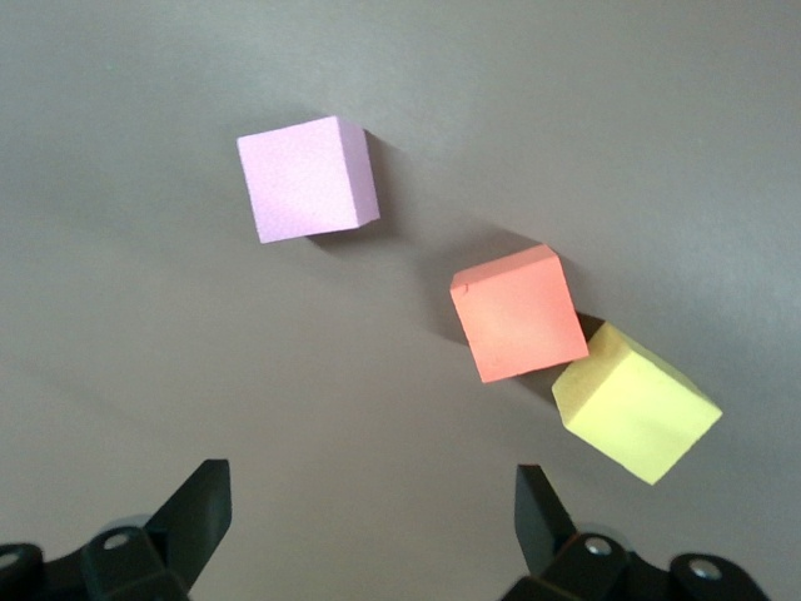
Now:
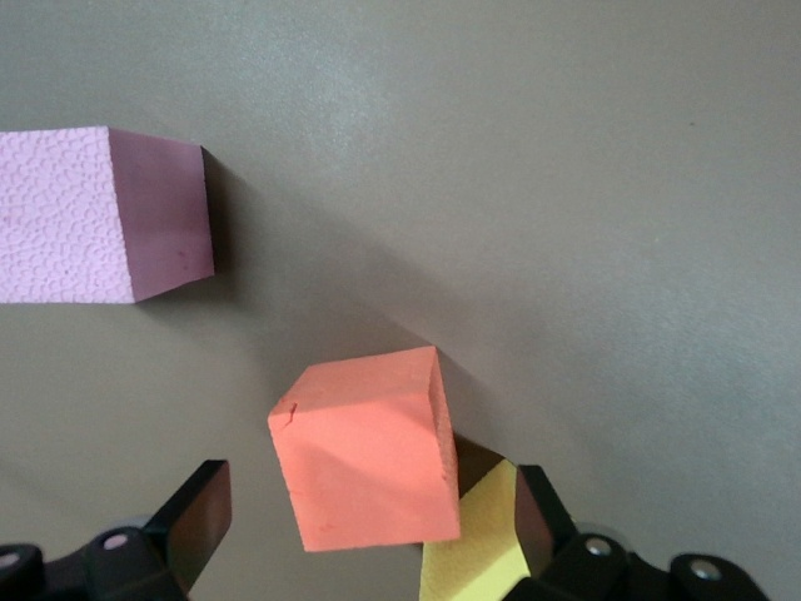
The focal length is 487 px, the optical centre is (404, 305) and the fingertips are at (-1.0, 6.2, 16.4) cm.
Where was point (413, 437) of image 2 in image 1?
[550, 289]
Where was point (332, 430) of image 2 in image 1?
[494, 293]
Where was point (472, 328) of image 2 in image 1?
[571, 227]
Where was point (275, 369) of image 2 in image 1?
[430, 280]
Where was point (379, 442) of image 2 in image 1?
[527, 296]
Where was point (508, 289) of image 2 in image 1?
[594, 195]
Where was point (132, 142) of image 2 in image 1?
[344, 125]
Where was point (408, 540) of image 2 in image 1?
[553, 362]
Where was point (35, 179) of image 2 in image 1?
[292, 157]
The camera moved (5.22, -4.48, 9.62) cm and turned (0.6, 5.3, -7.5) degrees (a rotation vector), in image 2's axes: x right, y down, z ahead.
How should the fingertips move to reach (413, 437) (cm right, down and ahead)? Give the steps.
In image 1: (550, 289)
Lens distortion: small
Without the rotation = (550, 289) rotated by (-0.6, -5.3, 7.5) degrees = (503, 310)
Shift in y = 310 − 437 = -127 px
Pixels from centre = 310 − 305 = 5 px
Depth = (focal length × move down − pixels from centre × move ahead) / shift = (487 × (-4.48) − 5 × 9.62) / (-127) = (-2181.76 − 48.1) / (-127) = -2229.86 / (-127) = 17.6 cm
Right of the camera = (x − centre x) × depth / focal length = (413 − 404) × 17.6 / 487 = 0.3 cm
Down from the camera = (y − centre y) × depth / focal length = (437 − 305) × 17.6 / 487 = 4.8 cm
From the fingertips = (right, down, depth) − fingertips = (0.3, 4.8, 17.6) − (-1.0, 6.2, 16.4) = (1.3, -1.4, 1.2) cm
Between the fingers? maybe
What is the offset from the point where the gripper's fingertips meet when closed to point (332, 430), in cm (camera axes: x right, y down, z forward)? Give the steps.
In image 1: (494, 293)
Lens distortion: small
Without the rotation = (494, 293) rotated by (-0.6, -5.3, 7.5) degrees = (449, 307)
Shift in y = 307 − 430 = -123 px
Pixels from centre = 307 − 305 = 2 px
Depth = (focal length × move down − pixels from centre × move ahead) / shift = (487 × (-4.48) − 2 × 9.62) / (-123) = (-2181.76 − 19.24) / (-123) = -2201 / (-123) = 17.9 cm
Right of the camera = (x − centre x) × depth / focal length = (332 − 404) × 17.9 / 487 = -2.6 cm
Down from the camera = (y − centre y) × depth / focal length = (430 − 305) × 17.9 / 487 = 4.6 cm
From the fingertips = (right, down, depth) − fingertips = (-2.6, 4.6, 17.9) − (-1.0, 6.2, 16.4) = (-1.6, -1.6, 1.5) cm
Between the fingers? no
